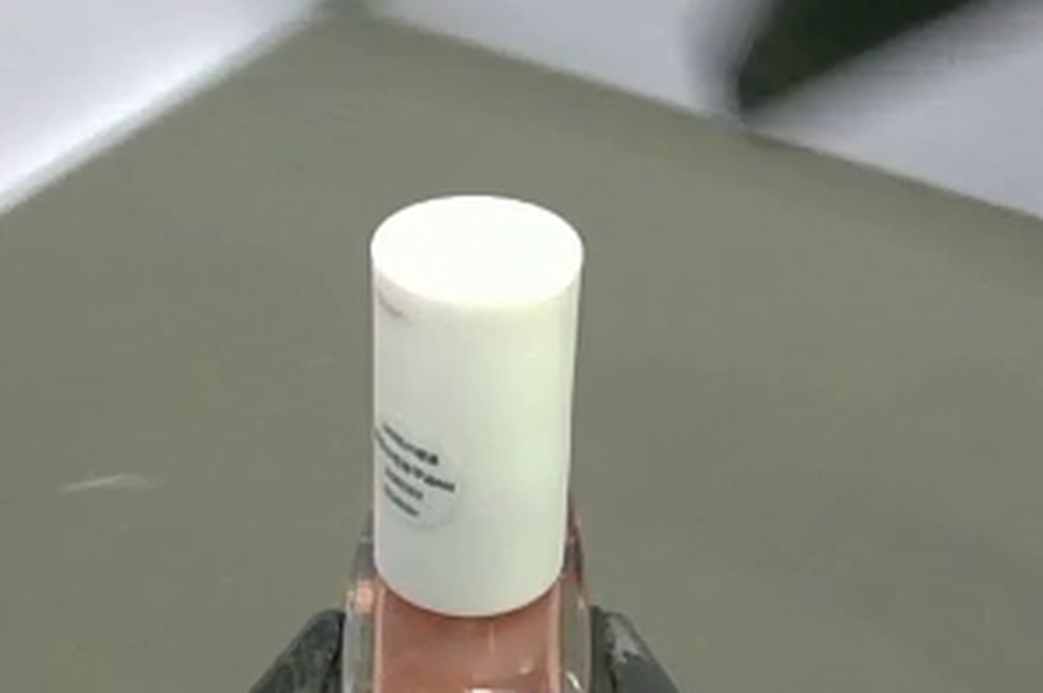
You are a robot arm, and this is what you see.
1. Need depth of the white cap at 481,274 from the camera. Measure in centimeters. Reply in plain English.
The estimated depth of the white cap at 481,274 from the camera is 9.5 cm.
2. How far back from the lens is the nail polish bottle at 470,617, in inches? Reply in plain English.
From the viewpoint of this photo, the nail polish bottle at 470,617 is 4.3 in away.
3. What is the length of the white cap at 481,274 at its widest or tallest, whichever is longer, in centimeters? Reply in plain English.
The maximum extent of the white cap at 481,274 is roughly 3.2 cm.
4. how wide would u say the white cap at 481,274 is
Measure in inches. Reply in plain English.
Measured across, the white cap at 481,274 comes to 0.6 in.
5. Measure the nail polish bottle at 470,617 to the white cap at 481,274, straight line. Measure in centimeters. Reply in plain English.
The actual distance between the nail polish bottle at 470,617 and the white cap at 481,274 is close to 3.0 cm.
